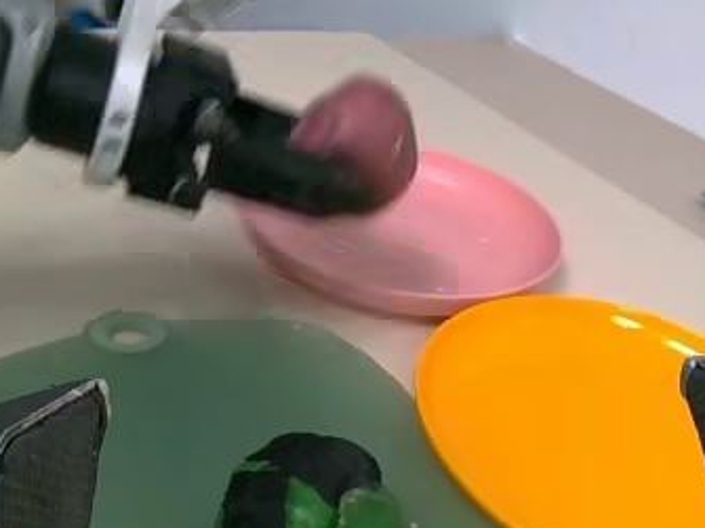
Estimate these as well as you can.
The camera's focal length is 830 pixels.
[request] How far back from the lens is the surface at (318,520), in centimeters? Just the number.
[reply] 23.6
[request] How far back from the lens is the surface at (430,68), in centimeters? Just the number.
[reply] 83.3
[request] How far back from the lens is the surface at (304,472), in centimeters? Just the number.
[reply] 24.4
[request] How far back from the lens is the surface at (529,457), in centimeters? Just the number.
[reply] 34.7
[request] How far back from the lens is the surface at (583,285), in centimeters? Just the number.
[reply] 49.6
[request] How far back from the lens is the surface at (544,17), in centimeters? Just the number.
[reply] 89.4
